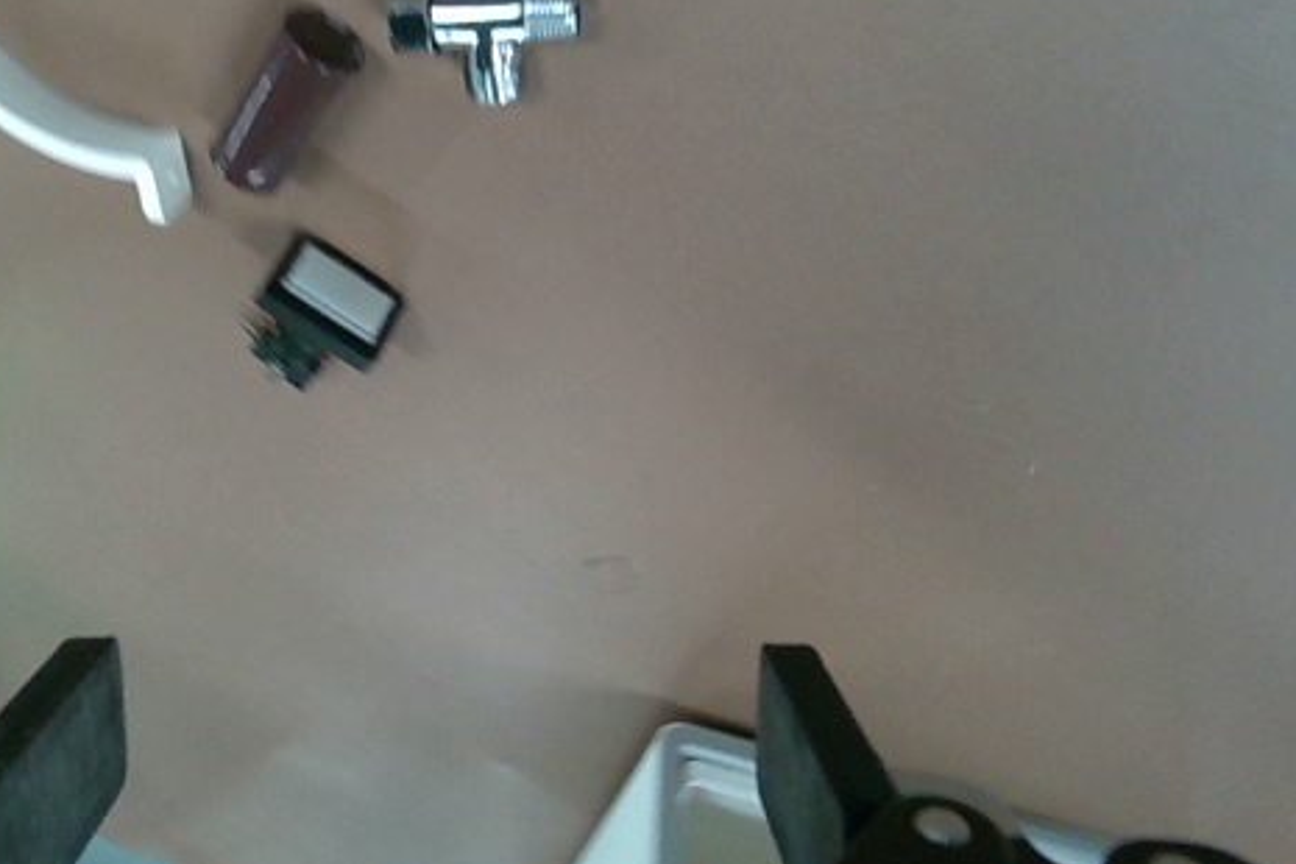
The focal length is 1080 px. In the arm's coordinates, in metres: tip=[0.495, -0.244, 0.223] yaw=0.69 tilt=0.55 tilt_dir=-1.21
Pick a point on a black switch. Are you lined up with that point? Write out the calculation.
Black switch: pixel (333, 307)
Where the gripper would land: (608, 82)
Gap right in the image ≈ -0.096 m
Gap up in the image ≈ -0.085 m
Image right, in the arm's axes = (cos(yaw), sin(yaw)) = (cos(0.69), sin(0.69)) = (0.771, 0.637)
Image up, in the arm's axes = (-sin(yaw), cos(yaw)) = (-0.637, 0.771)
Move = gap right × image right + gap up × image up = -0.096 × (0.771, 0.637) + (-0.085) × (-0.637, 0.771) = (-0.020, -0.127) m
Goal = tip + move = (0.495, -0.244) + (-0.020, -0.127) = (0.475, -0.371) m
Distance to move = √((-0.020)² + (-0.127)²) = 0.129 m
Lined up (within 0.02 m)? 0.129 ≥ 0.02, so no
